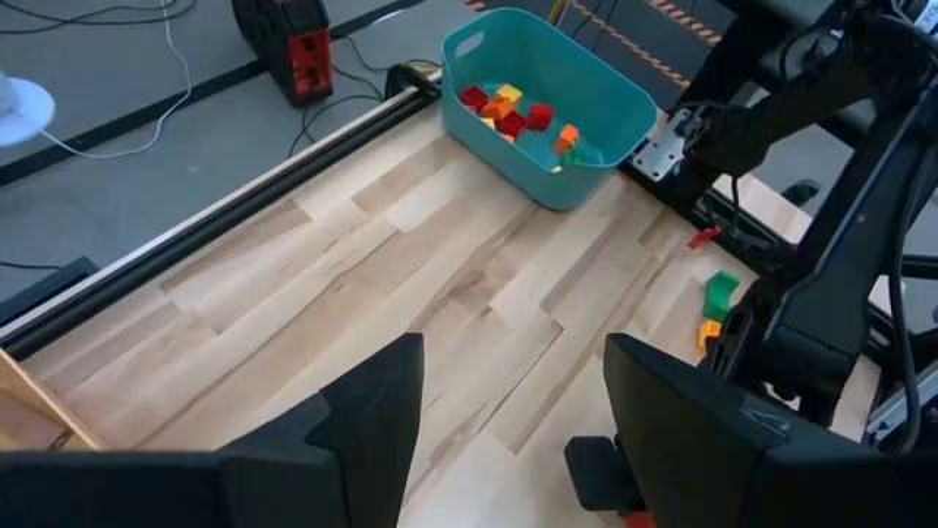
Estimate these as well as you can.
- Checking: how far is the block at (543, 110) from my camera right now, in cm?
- 70.8 cm.
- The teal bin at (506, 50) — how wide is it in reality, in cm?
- 20.8 cm.
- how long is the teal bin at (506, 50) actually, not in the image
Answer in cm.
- 29.3 cm.
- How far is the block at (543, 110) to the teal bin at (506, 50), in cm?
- 10.4 cm.
